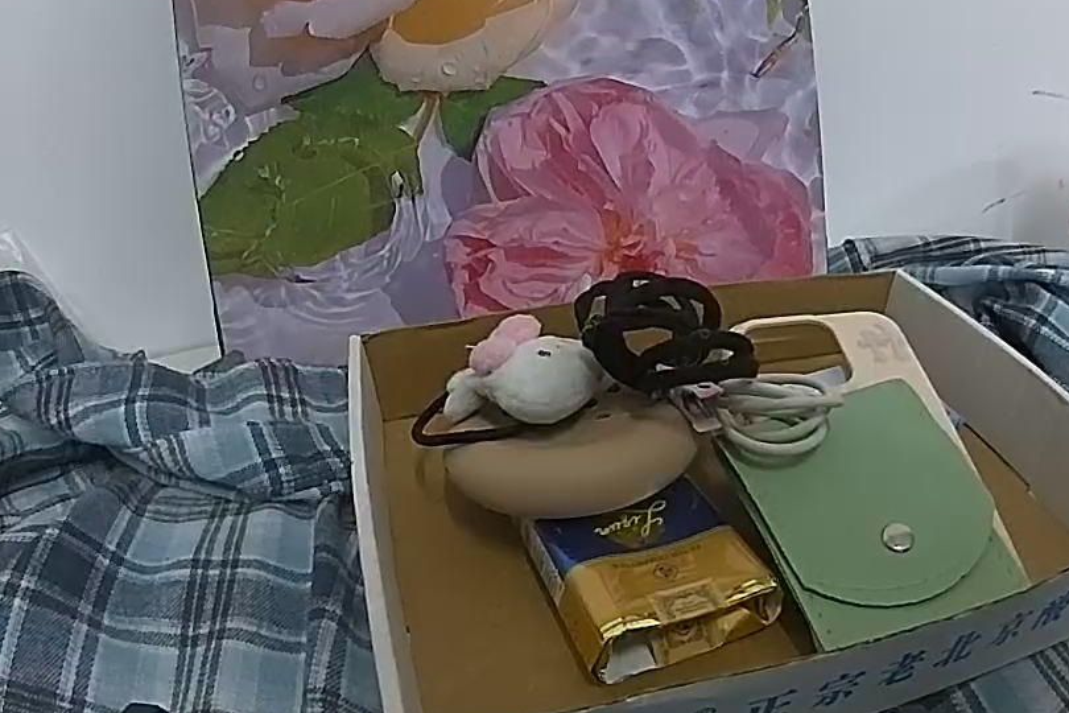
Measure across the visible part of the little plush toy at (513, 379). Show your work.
Real span ≈ 3.3 cm
Opposite edges: (478, 343), (554, 423)
Span in pixels = √((554 - 478)² + (423 - 343)²) = 110 px
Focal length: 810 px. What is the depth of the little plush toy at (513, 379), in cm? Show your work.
Distance = focal length · real span / span in pixels = 810 · 3.3 / 110 = 24.3 cm
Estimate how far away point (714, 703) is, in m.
0.166
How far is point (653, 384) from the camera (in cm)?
22.8
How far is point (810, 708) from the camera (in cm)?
17.9
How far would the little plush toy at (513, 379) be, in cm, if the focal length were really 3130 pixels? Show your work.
Distance = focal length · real span / span in pixels = 3130 · 3.3 / 110 = 93.9 cm
